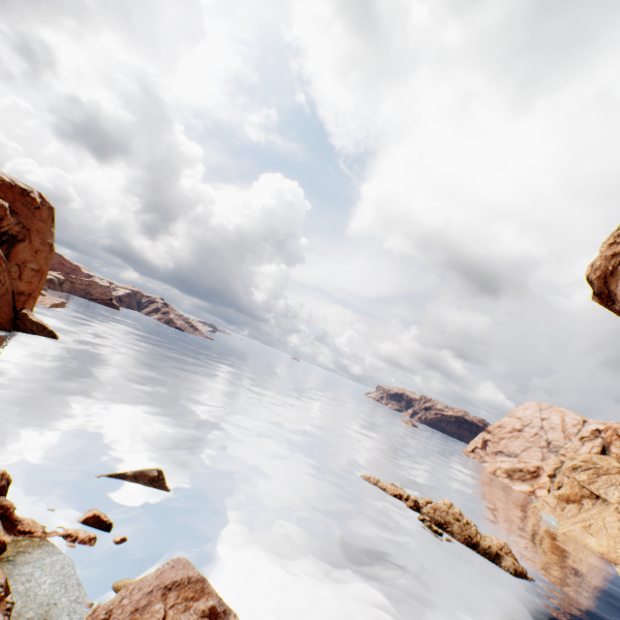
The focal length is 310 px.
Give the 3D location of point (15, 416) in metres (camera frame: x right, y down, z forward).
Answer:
(-20.30, 7.32, 21.41)

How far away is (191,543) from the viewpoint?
16.2 meters

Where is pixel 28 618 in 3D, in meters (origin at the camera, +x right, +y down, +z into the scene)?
(-8.82, 9.67, 9.71)

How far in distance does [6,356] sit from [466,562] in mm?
47379

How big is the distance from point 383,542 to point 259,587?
523 inches

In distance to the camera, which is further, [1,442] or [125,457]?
[125,457]

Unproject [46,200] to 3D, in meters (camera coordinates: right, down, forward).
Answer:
(-43.72, -18.21, 51.34)

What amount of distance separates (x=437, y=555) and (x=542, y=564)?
18.0 metres

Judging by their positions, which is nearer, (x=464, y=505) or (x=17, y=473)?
(x=17, y=473)

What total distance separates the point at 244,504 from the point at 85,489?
9.94 meters

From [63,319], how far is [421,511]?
69266 mm

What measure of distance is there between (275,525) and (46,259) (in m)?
56.4

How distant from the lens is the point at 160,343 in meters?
79.9

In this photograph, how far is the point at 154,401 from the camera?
35375 mm

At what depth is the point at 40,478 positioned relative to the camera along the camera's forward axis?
654 inches

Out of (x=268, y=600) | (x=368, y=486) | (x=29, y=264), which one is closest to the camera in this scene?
(x=268, y=600)

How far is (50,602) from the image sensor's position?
1062cm

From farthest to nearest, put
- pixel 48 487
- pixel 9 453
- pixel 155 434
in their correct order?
pixel 155 434, pixel 9 453, pixel 48 487

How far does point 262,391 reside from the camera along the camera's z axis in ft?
229

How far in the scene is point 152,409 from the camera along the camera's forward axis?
3275cm

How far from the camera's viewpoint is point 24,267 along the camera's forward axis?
47.2 meters

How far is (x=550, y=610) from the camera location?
24500 millimetres

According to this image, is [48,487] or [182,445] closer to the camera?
[48,487]
